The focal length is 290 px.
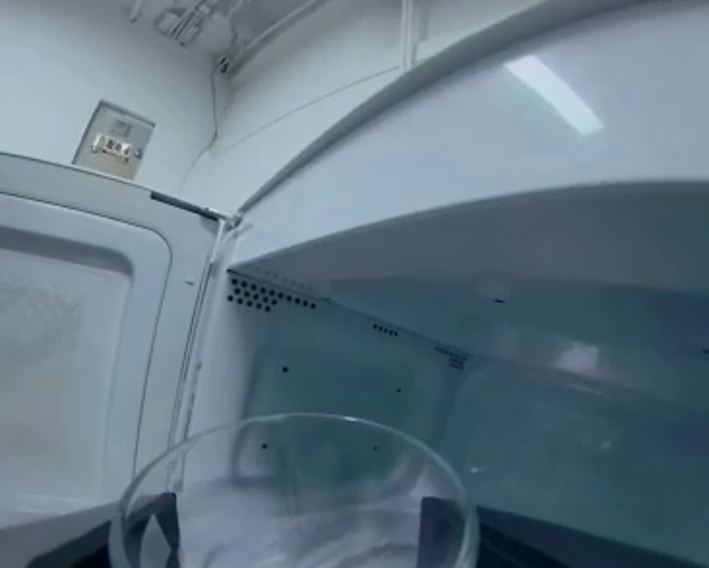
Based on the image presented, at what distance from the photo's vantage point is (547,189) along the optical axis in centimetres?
3.4

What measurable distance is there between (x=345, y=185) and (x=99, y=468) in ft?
0.69

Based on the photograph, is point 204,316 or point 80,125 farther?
point 80,125

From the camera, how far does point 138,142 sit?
1859mm

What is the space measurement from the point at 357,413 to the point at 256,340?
0.13 m

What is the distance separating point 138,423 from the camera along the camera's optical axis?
0.423 ft

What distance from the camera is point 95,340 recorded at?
124mm

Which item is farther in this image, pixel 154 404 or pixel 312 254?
pixel 154 404

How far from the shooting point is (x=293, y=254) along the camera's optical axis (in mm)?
96

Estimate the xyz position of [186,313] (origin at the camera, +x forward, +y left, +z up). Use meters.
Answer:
(0.151, 0.096, -0.013)

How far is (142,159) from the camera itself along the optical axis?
188.8cm

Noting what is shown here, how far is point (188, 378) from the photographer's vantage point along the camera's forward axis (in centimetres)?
14.9

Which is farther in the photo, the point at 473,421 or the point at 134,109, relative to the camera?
the point at 134,109

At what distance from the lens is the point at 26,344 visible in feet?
0.32

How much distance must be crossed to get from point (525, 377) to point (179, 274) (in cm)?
30.3

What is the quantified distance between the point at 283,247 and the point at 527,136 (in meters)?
0.07

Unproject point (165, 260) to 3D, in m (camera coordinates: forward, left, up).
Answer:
(0.144, 0.104, 0.018)

